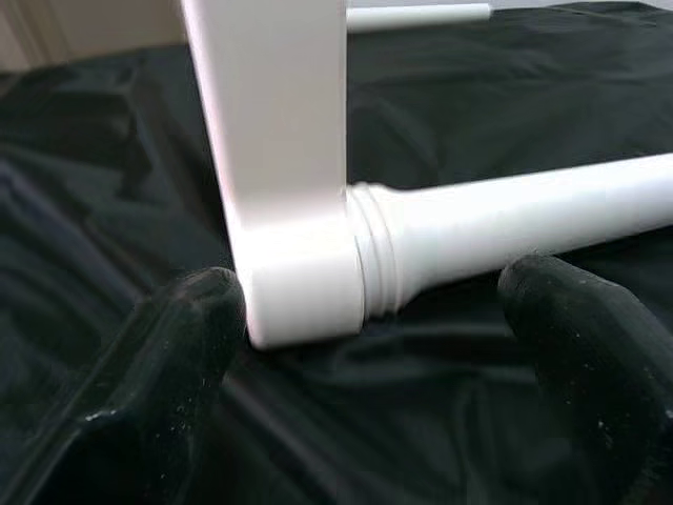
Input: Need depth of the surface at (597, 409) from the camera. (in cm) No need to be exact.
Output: ~7 cm
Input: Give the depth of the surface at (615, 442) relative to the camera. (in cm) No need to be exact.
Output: ~6 cm
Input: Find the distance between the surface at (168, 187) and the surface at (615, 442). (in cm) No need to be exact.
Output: ~23 cm
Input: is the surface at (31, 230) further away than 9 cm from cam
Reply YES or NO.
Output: YES
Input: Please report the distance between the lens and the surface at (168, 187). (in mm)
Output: ~236 mm
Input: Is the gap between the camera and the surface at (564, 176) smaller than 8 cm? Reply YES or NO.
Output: NO
